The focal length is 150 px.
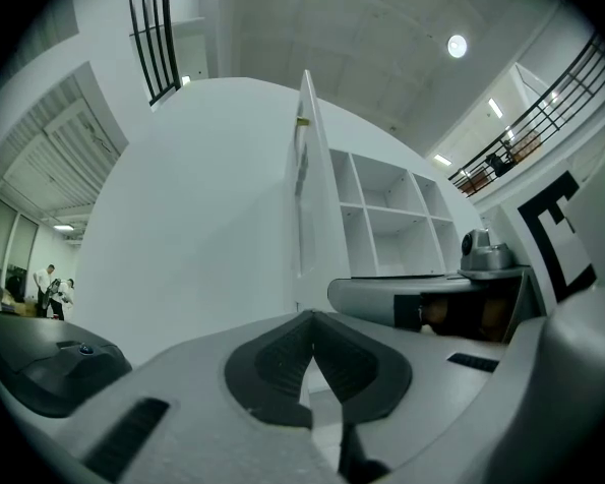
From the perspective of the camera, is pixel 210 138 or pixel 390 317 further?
pixel 210 138

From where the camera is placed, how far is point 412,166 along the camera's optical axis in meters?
1.232

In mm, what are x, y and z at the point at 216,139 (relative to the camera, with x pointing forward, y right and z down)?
(829, -578, -668)

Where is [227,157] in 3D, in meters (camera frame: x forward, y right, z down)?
(0.792, -0.450, -0.498)

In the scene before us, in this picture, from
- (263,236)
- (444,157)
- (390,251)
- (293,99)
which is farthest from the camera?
(444,157)

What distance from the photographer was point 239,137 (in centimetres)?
86.5

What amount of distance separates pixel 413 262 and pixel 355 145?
1.000 metres

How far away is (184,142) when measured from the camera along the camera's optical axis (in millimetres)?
784

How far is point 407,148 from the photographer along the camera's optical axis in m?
1.373

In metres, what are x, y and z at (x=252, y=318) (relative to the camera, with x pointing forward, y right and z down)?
(0.566, -0.200, 0.306)

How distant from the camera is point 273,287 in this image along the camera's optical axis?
62.2cm

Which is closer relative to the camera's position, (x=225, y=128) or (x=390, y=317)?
(x=390, y=317)

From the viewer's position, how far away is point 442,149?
320.3 cm

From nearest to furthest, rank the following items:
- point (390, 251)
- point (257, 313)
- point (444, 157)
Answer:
point (257, 313) → point (390, 251) → point (444, 157)

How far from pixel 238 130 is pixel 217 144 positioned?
20.1cm

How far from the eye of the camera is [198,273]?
580 millimetres

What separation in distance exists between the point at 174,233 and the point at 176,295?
0.282 m

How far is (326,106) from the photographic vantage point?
1.317 meters

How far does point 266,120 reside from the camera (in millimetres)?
986

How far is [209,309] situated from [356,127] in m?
1.802

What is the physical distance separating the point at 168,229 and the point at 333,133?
1313 millimetres

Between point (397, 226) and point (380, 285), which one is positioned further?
point (397, 226)

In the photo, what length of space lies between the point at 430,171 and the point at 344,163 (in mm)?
1462
